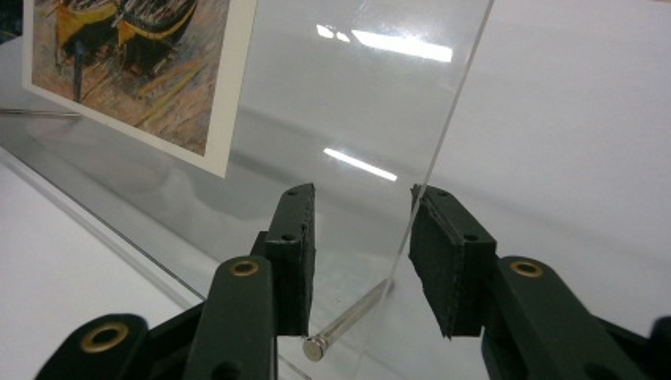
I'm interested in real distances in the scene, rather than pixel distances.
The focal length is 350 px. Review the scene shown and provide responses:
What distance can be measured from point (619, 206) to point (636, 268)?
0.117 feet

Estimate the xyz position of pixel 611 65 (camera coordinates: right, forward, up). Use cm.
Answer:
(20.5, 25.3, 9.2)

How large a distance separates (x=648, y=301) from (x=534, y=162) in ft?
0.288

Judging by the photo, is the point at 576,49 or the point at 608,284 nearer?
the point at 608,284

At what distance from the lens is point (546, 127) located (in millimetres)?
222

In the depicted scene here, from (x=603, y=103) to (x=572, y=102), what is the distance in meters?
0.019

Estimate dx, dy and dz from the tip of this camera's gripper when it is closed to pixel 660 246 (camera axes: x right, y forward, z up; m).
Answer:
(0.148, 0.052, -0.021)

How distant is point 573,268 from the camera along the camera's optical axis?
164 millimetres

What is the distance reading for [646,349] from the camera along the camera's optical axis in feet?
0.192

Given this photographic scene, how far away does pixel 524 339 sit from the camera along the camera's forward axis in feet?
0.184

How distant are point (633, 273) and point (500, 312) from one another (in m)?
0.141

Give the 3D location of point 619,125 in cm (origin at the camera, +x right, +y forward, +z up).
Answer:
(18.0, 21.6, 4.0)

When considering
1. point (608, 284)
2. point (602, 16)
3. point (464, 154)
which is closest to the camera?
point (608, 284)

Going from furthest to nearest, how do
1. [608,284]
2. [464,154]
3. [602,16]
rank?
[602,16], [464,154], [608,284]

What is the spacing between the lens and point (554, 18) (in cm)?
30.5

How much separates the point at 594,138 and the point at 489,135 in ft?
0.199

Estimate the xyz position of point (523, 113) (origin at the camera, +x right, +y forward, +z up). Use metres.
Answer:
(0.128, 0.233, 0.052)

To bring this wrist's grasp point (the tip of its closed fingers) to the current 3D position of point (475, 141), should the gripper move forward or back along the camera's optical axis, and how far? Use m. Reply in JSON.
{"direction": "forward", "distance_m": 0.110}

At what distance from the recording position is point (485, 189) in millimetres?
199

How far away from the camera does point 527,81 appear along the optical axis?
0.833 feet

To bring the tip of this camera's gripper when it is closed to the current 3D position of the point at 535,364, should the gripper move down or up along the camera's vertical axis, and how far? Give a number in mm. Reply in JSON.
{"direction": "down", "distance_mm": 20}

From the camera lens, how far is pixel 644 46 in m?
0.263

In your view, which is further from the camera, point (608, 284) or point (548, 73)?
point (548, 73)

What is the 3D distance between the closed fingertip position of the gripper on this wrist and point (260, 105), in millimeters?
197

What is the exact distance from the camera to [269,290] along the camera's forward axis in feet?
0.208

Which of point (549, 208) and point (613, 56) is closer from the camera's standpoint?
point (549, 208)

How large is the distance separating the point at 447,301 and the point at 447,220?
0.019m
